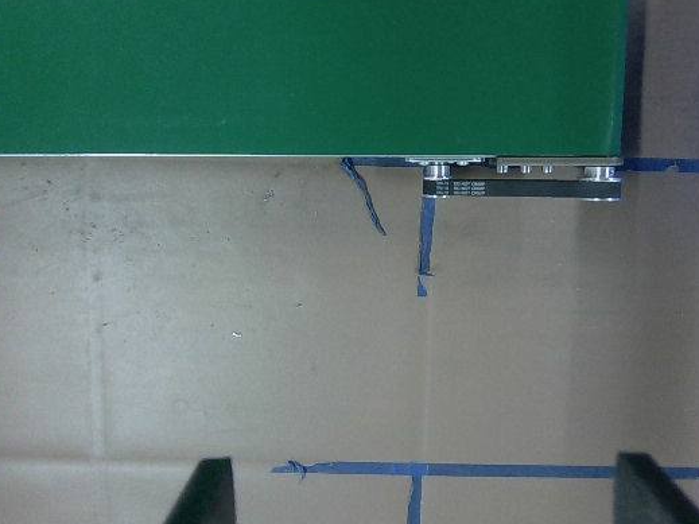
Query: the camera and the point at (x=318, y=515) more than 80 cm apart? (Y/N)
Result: N.
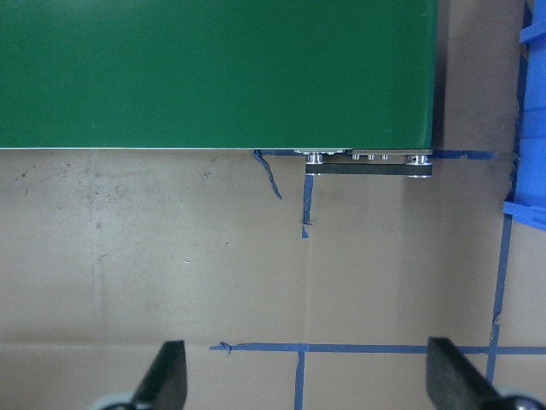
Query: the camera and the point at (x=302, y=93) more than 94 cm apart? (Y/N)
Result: N.
